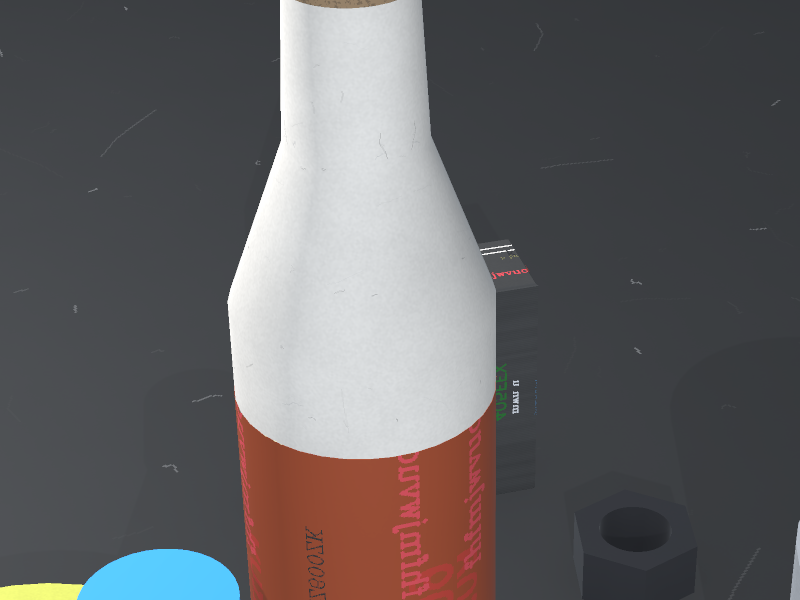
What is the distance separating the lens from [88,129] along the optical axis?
82.6cm

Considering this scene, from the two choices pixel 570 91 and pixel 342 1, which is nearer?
pixel 342 1

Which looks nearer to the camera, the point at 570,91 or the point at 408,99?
the point at 408,99

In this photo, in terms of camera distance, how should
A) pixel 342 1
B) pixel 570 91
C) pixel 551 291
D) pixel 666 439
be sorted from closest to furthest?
pixel 342 1
pixel 666 439
pixel 551 291
pixel 570 91

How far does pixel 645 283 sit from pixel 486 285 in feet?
0.922

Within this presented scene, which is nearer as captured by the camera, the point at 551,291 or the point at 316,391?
the point at 316,391

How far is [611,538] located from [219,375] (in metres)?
0.157

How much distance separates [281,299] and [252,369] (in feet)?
0.067

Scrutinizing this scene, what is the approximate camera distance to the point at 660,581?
0.559m

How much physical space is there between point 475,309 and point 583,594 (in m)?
0.160

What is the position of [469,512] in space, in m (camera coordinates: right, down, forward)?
(0.016, 0.048, 0.457)

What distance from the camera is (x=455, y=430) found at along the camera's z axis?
17.35 inches

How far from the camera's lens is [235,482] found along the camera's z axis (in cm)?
62.0

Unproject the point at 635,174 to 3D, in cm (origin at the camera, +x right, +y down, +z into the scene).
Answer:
(9.2, -4.9, 78.3)

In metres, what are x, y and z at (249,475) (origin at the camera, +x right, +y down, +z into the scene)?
(-0.034, 0.040, 0.458)

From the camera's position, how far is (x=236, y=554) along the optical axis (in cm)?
59.0

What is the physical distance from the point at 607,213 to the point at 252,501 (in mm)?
326

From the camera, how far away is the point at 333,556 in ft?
1.478

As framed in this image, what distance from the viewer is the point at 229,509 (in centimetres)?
60.8

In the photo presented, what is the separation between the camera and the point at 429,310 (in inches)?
16.72

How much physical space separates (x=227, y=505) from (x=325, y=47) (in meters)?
0.240

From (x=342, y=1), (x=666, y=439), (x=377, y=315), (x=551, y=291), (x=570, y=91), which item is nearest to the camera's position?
(x=342, y=1)

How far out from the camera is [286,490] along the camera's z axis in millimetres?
447
